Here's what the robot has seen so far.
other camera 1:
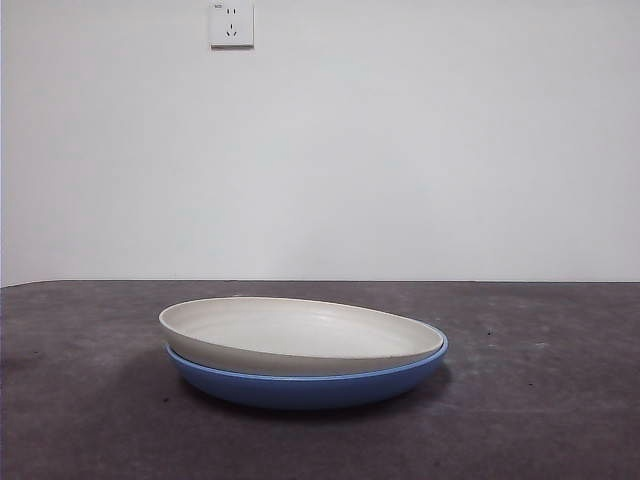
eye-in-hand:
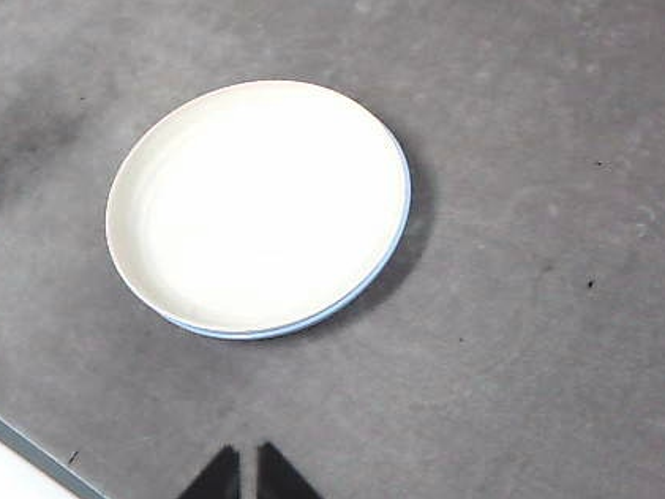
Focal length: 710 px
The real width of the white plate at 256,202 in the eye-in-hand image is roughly 197 mm.
